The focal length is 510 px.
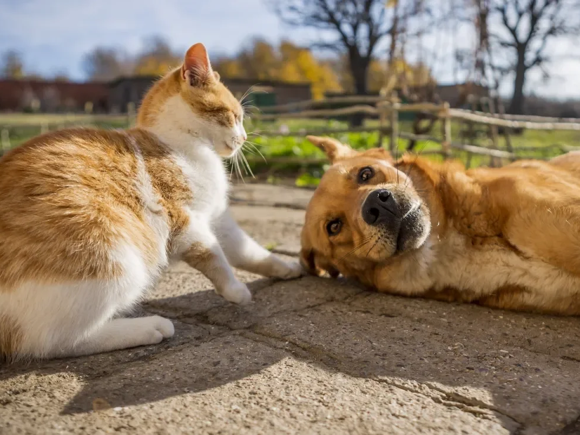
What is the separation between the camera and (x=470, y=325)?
2403 mm

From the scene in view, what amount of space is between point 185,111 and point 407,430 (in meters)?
1.97

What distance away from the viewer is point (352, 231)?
109 inches

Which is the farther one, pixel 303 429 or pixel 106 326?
pixel 106 326

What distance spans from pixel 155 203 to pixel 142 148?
14.2 inches

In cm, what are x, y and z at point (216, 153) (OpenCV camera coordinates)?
(-42, -37, 290)

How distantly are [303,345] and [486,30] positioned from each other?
891 centimetres

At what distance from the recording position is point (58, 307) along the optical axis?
1802 millimetres

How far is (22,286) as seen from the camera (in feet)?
5.81

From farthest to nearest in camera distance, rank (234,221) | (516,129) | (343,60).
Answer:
(343,60) > (516,129) > (234,221)

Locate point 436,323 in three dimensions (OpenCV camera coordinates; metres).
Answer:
(0.69, 0.50, 2.43)

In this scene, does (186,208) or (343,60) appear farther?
(343,60)

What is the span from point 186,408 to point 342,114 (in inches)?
305

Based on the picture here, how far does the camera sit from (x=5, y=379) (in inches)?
69.0

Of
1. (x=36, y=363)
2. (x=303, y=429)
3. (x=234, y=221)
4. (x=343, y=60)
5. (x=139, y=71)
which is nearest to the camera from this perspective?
(x=303, y=429)

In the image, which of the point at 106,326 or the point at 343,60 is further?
the point at 343,60

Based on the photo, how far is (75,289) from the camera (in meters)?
1.82

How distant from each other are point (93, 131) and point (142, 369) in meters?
1.19

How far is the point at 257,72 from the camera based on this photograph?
48.3 metres

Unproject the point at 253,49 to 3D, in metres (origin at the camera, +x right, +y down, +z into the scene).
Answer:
(-3.56, -16.46, 49.50)

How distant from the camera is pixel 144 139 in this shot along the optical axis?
2.57 m

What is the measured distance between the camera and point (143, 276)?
2096mm

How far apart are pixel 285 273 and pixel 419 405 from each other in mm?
1634
